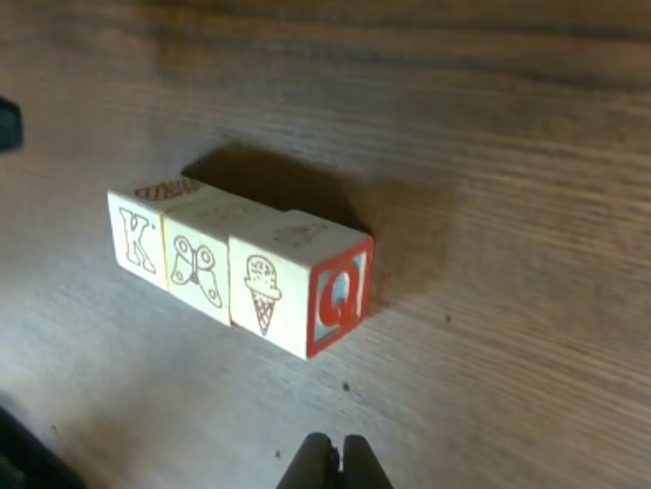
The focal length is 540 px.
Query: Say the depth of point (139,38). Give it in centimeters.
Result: ~20.2 cm
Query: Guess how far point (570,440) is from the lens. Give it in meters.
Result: ~0.139 m
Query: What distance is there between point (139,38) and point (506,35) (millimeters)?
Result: ~139 mm
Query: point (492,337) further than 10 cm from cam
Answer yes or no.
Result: yes
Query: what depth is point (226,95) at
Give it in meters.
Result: ~0.182 m
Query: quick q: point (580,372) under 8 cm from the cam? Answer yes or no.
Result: no
